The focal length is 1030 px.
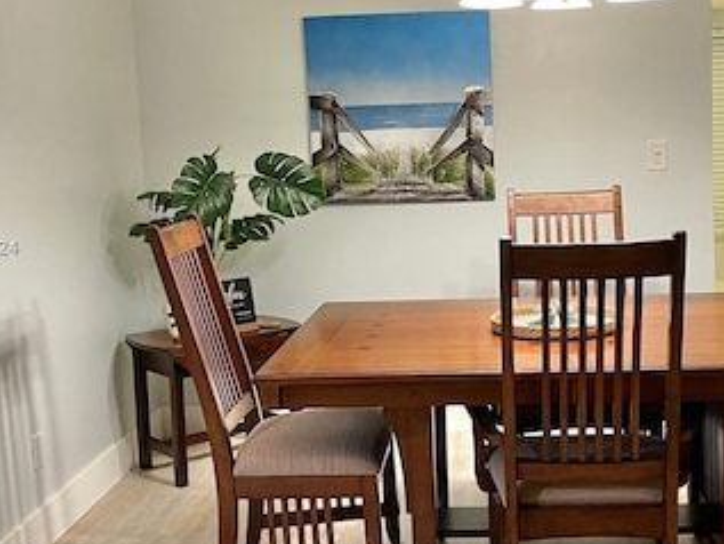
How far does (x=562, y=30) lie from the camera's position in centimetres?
397

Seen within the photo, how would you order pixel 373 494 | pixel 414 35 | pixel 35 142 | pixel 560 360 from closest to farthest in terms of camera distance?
pixel 560 360, pixel 373 494, pixel 35 142, pixel 414 35

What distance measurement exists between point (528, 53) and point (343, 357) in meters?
1.91

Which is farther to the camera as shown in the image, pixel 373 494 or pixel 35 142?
pixel 35 142

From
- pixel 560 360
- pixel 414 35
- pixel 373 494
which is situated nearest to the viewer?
pixel 560 360

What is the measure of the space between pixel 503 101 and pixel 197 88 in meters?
1.24

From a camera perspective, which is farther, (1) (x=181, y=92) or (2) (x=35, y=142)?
(1) (x=181, y=92)

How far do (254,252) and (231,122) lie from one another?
539 mm

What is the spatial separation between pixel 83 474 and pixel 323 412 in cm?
109

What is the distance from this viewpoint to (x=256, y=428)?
2.93m

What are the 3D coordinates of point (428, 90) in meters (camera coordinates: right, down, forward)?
(0.26, -0.72, 4.04)

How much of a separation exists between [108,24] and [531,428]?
7.61 feet

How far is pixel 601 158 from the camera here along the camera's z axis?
402 cm

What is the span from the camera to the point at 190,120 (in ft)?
13.9

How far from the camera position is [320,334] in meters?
2.87

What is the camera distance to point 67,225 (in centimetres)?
356

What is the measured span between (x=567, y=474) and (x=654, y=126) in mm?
2086

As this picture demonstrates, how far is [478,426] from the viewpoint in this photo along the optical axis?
8.56 feet

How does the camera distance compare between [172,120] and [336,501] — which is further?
[172,120]

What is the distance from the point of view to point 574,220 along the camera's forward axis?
3660mm

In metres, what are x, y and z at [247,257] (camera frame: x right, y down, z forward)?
(-0.47, -0.06, 4.30)

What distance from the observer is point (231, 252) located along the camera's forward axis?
4286 mm

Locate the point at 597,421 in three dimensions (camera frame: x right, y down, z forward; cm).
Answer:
(53, 34, 227)
